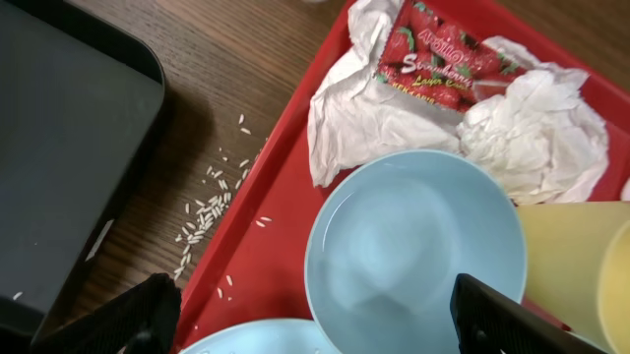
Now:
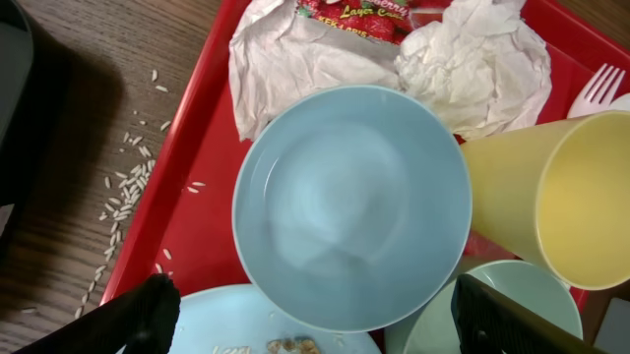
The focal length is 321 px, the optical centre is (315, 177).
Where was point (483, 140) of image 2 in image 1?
[538, 207]
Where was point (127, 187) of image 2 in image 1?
[203, 214]
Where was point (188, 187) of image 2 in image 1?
[256, 221]
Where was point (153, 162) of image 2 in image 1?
[228, 195]
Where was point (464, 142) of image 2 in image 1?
[516, 206]
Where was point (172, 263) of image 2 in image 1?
[233, 289]
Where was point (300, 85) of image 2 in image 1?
[369, 139]
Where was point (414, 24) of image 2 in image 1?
[478, 94]
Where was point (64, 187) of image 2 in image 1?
[150, 208]
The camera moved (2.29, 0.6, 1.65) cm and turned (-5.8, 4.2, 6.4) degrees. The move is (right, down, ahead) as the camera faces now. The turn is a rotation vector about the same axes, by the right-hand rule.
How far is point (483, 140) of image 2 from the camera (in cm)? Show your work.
In image 1: (538, 207)
Lens distortion: small
Without the rotation = (538, 207) rotated by (5.8, -4.2, -6.4) degrees = (505, 151)
Disparity in x = 505 - 483 = 22 px
Pixels from centre = 505 - 315 = 190 px
Depth = (focal length * move right - pixels from centre * move ahead) / disparity = (321 * 2.29 - 190 * 1.65) / 22 = (735.09 - 313.5) / 22 = 421.59 / 22 = 19.2 cm
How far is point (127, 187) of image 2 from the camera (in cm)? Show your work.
In image 1: (203, 214)
Lens distortion: small
Without the rotation = (203, 214) rotated by (5.8, -4.2, -6.4) degrees = (180, 196)
Disparity in x = 180 - 127 = 53 px
Pixels from centre = 180 - 315 = -135 px
Depth = (focal length * move right - pixels from centre * move ahead) / disparity = (321 * 2.29 - (-135) * 1.65) / 53 = (735.09 - (-222.75)) / 53 = 957.84 / 53 = 18.1 cm
